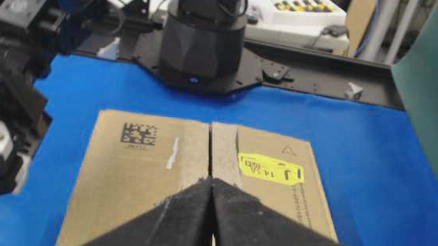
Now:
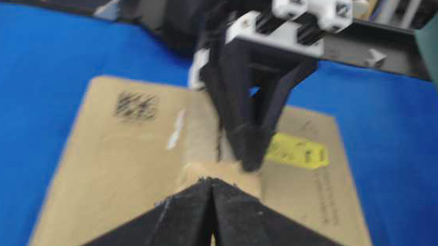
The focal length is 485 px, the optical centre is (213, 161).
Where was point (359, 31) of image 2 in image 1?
[340, 67]
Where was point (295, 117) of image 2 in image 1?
[275, 142]
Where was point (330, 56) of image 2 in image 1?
[312, 90]
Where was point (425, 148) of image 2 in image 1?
[398, 170]
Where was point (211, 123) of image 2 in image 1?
[202, 147]
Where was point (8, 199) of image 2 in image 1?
[25, 217]
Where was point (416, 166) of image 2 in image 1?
[389, 186]
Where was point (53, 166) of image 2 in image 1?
[64, 188]
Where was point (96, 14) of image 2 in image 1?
[99, 55]
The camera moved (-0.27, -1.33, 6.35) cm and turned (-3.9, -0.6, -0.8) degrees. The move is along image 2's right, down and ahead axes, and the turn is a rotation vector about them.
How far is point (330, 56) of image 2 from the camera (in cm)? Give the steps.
Match in image 1: (312, 90)
Lens distortion: small
Corrected for the turn = (312, 90) rotated by (3.9, 0.6, 0.8) degrees = (320, 57)
Shift in x = 320 - 330 = -10 px
Pixels from centre = 320 - 213 = 107 px
Depth = (focal length · move right - pixels from centre · move ahead) / shift = (485 · (-0.27) - 107 · 6.35) / (-10) = (-130.95 - 679.45) / (-10) = -810.4 / (-10) = 81.0 cm
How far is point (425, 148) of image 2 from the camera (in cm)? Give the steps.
Match in image 1: (398, 170)
Lens distortion: small
Corrected for the turn = (398, 170) rotated by (3.9, 0.6, 0.8) degrees = (404, 140)
Shift in x = 404 - 425 = -21 px
Pixels from centre = 404 - 213 = 191 px
Depth = (focal length · move right - pixels from centre · move ahead) / shift = (485 · (-0.27) - 191 · 6.35) / (-21) = (-130.95 - 1212.85) / (-21) = -1343.8 / (-21) = 64.0 cm
